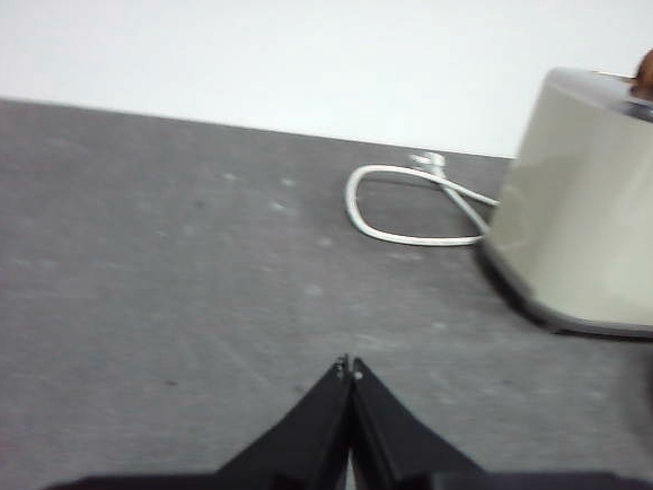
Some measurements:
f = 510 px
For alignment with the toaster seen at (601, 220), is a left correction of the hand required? No.
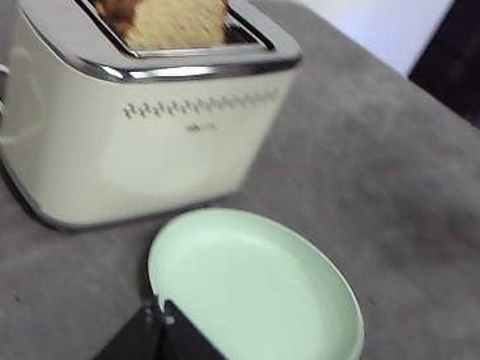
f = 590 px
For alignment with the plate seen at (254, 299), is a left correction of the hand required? No.
